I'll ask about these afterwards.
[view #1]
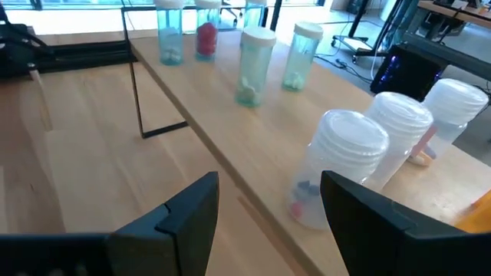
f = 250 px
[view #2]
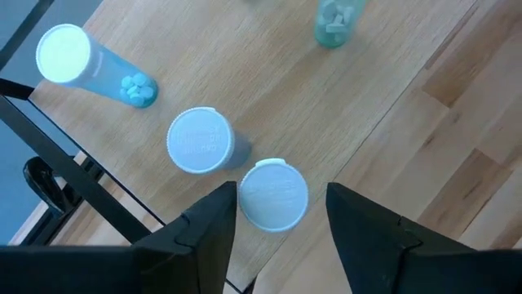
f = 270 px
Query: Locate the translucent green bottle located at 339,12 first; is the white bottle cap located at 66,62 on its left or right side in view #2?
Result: Left
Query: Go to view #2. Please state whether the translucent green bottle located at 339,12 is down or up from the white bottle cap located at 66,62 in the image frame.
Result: Up
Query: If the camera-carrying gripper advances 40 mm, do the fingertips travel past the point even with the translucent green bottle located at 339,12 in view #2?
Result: No
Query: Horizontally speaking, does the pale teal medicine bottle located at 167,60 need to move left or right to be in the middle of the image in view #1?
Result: Right
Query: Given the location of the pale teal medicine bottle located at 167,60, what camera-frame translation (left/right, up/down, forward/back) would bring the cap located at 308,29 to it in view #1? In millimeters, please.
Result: Left by 133 mm; down by 16 mm; forward by 36 mm
